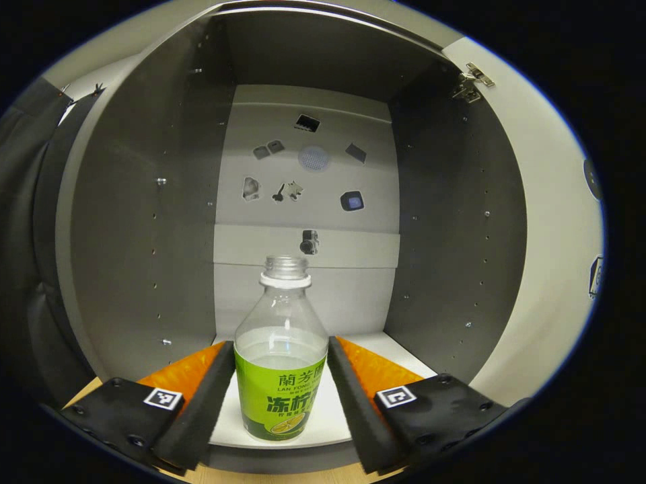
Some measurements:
- What's the distance from my viewpoint to point (384,189)?
- 41.1 centimeters
- distance camera point (268,169)
- 35.7 centimeters
- How far is point (157,217) from me, looking through this camera?
- 13.9 centimeters
- Estimate the true distance between point (213,354) and point (360,290).
- 32.5 centimeters
- From where the camera stands, is point (213,354) or point (360,290) closer?
- point (213,354)
